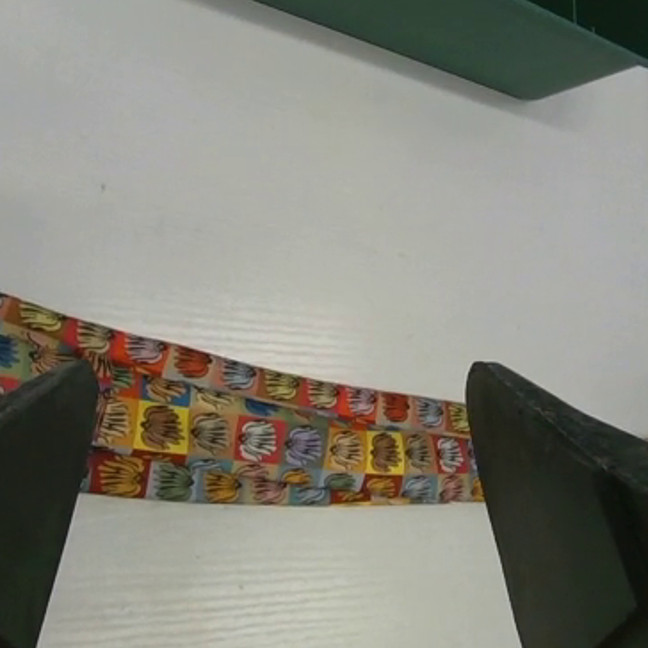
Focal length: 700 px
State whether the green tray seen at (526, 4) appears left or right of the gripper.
That's right.
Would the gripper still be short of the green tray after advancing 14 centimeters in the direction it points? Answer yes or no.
Yes.
